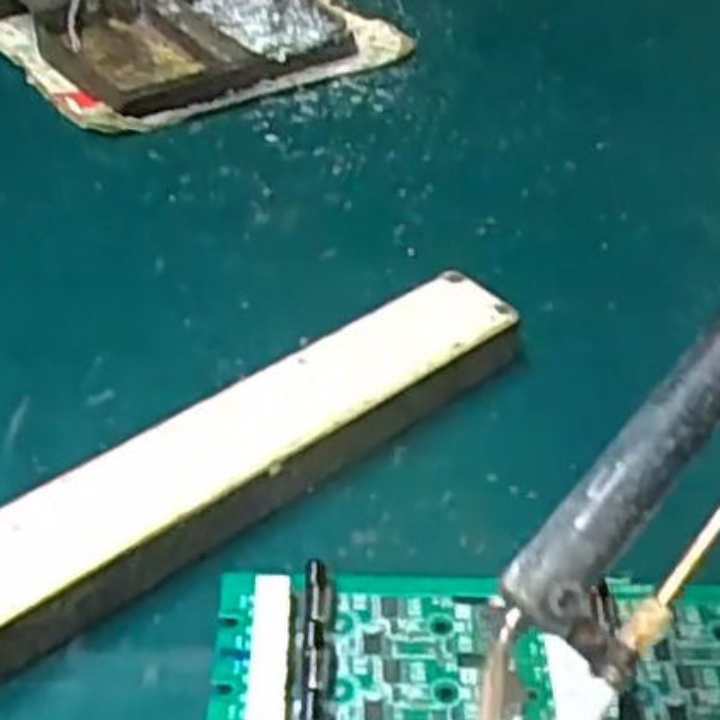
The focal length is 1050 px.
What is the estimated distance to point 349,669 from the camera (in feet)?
0.727

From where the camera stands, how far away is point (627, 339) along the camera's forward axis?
0.314 metres

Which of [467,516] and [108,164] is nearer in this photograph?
[467,516]

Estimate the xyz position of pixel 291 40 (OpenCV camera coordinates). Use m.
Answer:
(-0.027, -0.126, 0.414)

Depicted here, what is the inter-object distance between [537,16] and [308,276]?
0.696 ft

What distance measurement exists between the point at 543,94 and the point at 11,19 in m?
0.217

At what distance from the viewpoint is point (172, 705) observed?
0.216 m

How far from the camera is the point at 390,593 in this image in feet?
0.778

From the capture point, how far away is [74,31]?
1.318 feet

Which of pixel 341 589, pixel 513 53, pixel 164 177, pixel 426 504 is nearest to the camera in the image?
pixel 341 589

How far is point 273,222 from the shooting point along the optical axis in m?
0.350

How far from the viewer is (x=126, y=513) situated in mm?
230

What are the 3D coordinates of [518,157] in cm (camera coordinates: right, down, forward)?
(5.9, -7.5, 38.7)

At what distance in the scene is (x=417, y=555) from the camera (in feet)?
0.821

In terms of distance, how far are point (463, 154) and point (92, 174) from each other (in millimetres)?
133

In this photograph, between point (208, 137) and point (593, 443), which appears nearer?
point (593, 443)

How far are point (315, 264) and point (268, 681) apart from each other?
15.1 cm

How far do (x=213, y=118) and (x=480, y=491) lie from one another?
197 mm

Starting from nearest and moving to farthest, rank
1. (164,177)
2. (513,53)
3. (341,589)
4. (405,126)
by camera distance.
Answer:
1. (341,589)
2. (164,177)
3. (405,126)
4. (513,53)

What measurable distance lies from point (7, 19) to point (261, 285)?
0.192 meters

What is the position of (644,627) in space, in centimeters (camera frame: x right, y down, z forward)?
(4.9, 4.7, 18.2)

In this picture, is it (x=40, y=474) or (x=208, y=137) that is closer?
(x=40, y=474)

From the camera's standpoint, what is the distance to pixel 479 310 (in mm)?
292
